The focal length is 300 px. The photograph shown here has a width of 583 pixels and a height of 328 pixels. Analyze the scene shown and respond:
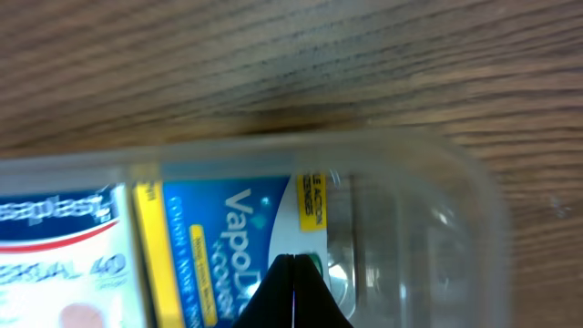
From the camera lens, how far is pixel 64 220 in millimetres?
113

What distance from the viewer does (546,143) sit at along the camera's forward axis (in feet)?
0.459

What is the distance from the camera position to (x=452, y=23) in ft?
0.429

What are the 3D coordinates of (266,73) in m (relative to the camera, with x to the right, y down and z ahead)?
(-0.011, -0.042, 0.139)

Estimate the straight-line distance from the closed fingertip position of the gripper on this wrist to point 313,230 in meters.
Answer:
0.028

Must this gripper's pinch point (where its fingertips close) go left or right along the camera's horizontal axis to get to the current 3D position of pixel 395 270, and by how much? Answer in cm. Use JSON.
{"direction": "right", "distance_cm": 5.7}

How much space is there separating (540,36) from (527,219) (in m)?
0.087

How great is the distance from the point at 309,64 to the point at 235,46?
0.035m

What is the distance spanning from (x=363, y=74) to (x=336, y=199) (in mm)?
62

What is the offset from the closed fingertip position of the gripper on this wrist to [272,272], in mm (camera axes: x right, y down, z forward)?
(-4, -6, -17)

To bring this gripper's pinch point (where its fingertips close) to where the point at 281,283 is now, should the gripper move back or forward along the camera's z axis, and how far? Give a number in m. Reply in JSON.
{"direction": "back", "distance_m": 0.023}

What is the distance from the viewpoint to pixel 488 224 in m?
0.149

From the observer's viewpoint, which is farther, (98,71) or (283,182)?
(98,71)

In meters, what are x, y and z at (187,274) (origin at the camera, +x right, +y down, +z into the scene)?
(-0.042, 0.046, 0.120)

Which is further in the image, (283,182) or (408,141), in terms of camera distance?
(408,141)

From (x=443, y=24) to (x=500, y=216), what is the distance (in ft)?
0.323

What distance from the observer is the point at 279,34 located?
0.444 feet

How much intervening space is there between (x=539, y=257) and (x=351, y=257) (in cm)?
9.7

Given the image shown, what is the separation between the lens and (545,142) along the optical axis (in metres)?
0.140

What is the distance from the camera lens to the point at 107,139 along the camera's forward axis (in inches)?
5.88

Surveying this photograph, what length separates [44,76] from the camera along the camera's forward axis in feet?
0.474

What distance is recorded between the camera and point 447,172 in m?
0.145

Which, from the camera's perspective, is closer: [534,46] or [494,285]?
[534,46]

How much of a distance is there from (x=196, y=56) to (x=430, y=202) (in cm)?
13.5

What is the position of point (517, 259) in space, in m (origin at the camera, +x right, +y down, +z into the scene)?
(0.120, 0.050, 0.153)
